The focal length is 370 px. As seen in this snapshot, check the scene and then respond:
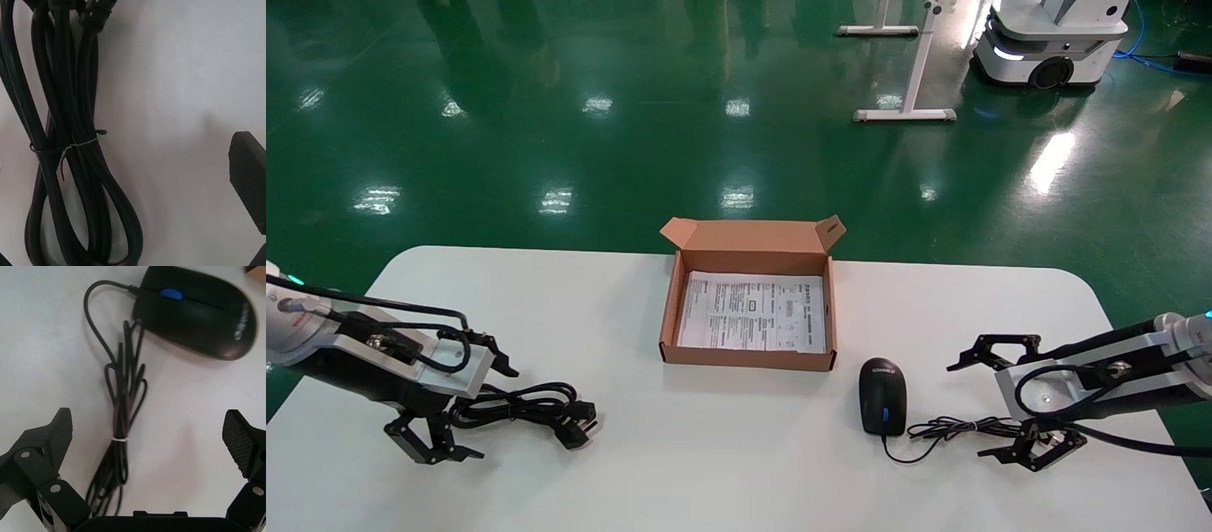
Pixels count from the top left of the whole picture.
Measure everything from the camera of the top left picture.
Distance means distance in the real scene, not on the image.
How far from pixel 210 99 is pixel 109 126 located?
0.175 feet

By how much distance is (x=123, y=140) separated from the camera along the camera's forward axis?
0.189 meters

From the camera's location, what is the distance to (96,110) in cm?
18.5

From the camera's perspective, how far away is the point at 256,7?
18.6 centimetres

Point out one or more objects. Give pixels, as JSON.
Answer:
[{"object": "coiled power cord", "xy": [69, 172]}]

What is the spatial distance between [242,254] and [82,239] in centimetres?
8.5

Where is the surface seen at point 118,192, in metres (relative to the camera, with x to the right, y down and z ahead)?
(-0.007, 0.028, 0.172)

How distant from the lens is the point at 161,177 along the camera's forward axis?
7.60 inches

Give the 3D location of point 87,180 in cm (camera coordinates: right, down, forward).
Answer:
(-2.2, 2.2, 17.0)

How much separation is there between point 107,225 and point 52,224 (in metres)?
0.031

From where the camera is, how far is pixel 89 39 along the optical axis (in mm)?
160

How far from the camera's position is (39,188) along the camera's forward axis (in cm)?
17.7

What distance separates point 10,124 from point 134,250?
8.8cm

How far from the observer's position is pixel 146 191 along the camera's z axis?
0.194 meters

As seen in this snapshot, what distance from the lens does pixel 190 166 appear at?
19.4 centimetres
